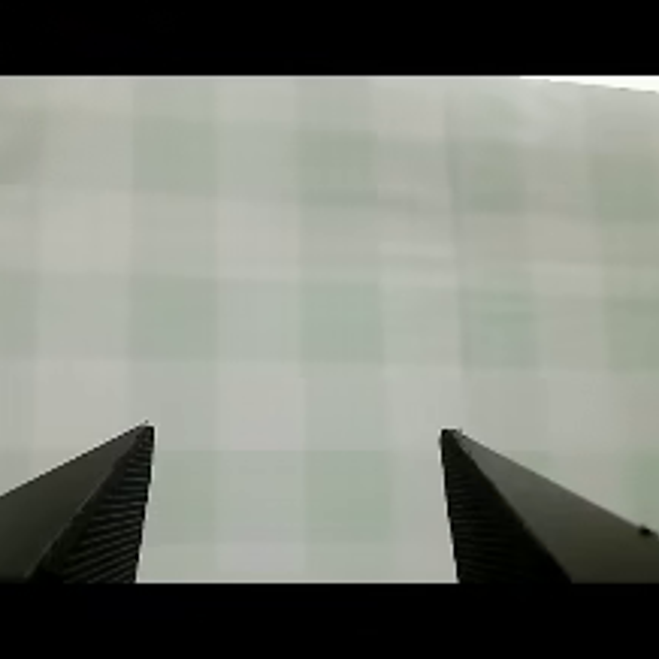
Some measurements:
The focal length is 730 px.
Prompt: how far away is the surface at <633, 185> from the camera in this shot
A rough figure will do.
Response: The surface at <633, 185> sits about 38 centimeters away.

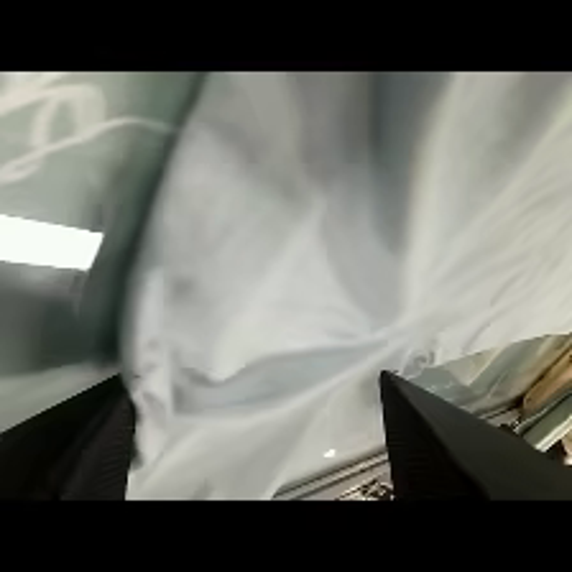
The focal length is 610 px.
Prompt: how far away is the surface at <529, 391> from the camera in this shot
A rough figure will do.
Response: The surface at <529, 391> sits about 64 centimeters away.

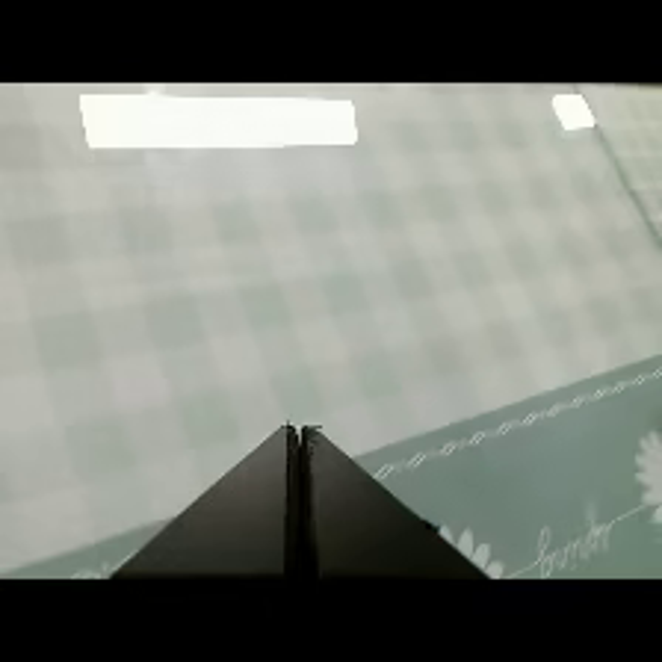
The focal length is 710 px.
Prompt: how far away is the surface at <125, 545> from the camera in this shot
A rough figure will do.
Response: The surface at <125, 545> sits about 44 centimeters away.

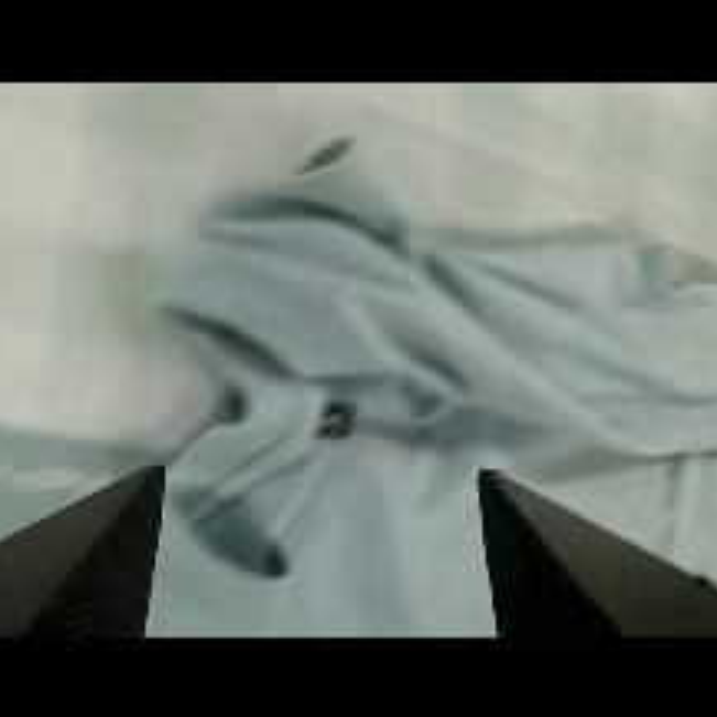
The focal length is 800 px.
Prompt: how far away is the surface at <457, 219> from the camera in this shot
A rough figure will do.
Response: The surface at <457, 219> sits about 37 centimeters away.

